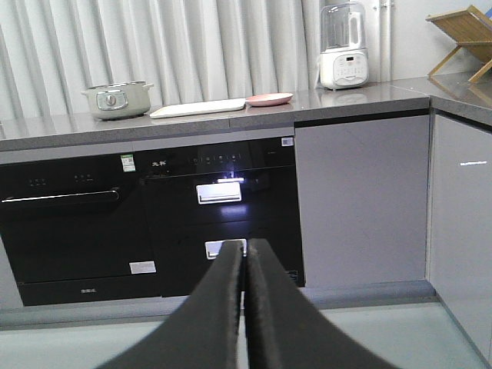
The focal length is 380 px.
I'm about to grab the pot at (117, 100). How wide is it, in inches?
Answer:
5.4
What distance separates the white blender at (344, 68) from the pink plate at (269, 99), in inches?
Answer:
17.3
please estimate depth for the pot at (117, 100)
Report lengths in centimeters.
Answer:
152.7
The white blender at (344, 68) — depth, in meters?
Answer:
1.676
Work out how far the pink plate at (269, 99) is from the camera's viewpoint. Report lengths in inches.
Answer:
57.5
